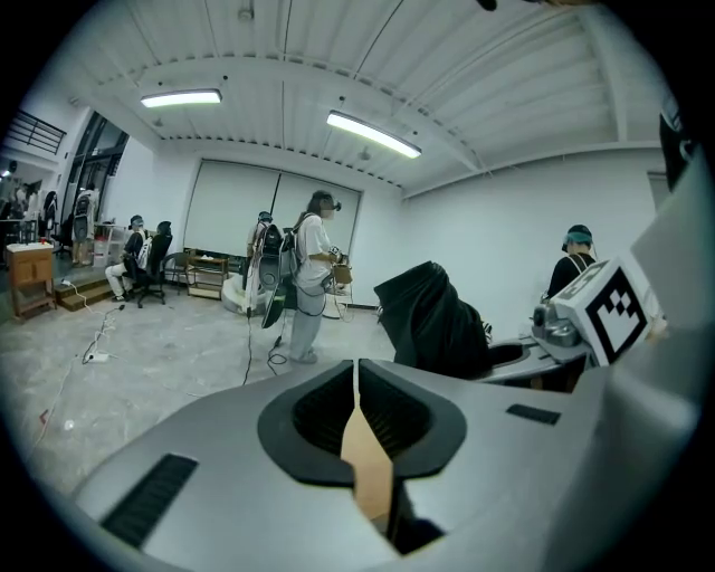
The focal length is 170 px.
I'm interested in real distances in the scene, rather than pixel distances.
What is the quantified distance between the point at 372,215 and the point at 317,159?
1.59 meters

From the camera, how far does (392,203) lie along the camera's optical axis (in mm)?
3555

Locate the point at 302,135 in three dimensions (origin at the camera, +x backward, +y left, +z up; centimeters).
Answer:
(-213.2, 85.0, 232.6)

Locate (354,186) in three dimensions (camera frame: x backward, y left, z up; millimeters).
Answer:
(-3227, 16, 1975)

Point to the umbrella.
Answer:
[430, 317]

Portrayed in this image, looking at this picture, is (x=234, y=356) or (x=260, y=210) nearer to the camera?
(x=234, y=356)

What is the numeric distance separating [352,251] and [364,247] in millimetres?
293

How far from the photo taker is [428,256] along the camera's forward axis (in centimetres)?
285.9

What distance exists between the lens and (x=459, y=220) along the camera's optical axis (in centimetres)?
230.1

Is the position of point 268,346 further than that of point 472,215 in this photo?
No

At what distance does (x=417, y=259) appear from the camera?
3121 mm

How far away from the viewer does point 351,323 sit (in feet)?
8.95

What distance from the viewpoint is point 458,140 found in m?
1.57

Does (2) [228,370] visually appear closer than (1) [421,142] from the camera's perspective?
Yes

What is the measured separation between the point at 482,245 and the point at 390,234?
6.721 ft

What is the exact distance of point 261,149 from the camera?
2.42 meters

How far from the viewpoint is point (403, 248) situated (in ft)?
11.61

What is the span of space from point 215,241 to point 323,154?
2.63 m
